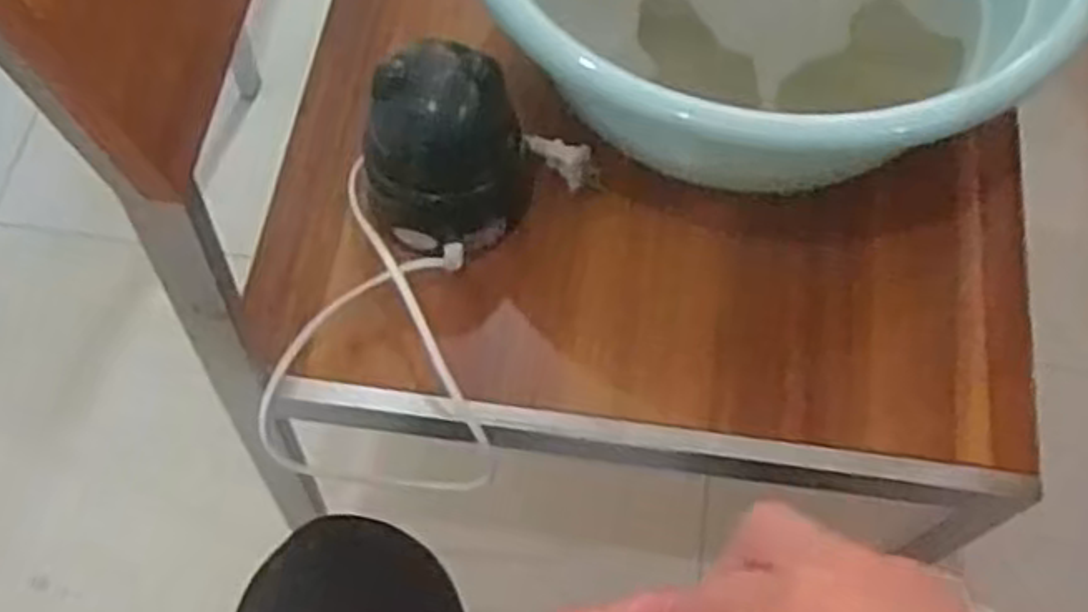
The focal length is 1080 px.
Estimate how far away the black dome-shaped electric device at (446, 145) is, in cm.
62.0
